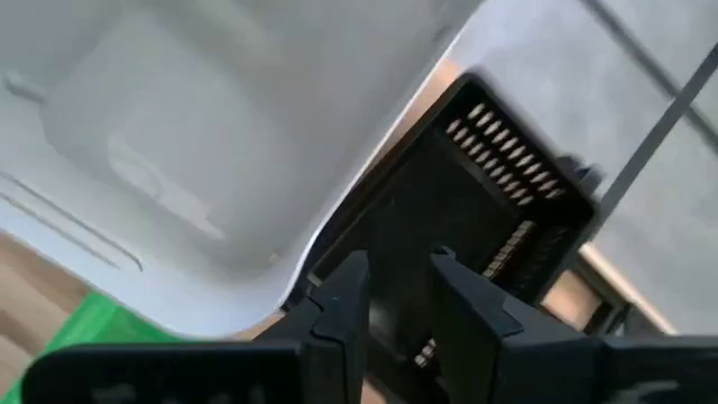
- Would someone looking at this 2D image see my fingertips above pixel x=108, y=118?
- no
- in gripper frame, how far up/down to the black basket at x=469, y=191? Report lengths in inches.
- 0.8in down
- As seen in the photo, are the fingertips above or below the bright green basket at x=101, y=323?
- above
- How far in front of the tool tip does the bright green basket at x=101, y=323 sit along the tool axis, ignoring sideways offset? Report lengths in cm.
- 16.5cm
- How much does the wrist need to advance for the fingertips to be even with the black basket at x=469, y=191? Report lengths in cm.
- 13.1cm
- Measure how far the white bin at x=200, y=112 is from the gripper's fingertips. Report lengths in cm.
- 13.5cm
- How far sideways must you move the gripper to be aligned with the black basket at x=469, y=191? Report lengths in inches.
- 2.3in right
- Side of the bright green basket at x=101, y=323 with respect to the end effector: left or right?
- left
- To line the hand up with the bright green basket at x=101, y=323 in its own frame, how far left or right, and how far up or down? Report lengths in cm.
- 24.3cm left and 15.6cm down
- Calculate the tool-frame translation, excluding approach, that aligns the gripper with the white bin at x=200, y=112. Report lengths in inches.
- 3.7in left and 1.3in up
